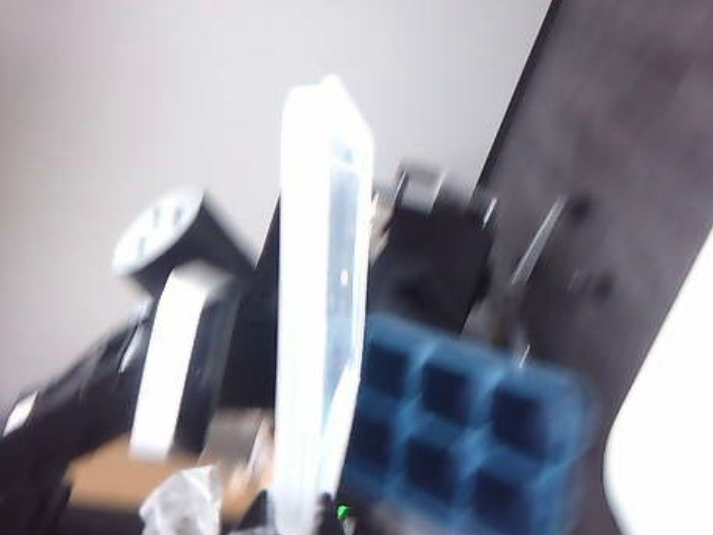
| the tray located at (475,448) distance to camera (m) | 0.27 |
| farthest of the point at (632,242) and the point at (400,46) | point at (400,46) |
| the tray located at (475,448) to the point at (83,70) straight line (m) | 2.92 |
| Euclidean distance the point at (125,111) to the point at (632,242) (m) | 2.10 |
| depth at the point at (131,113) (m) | 2.89 |
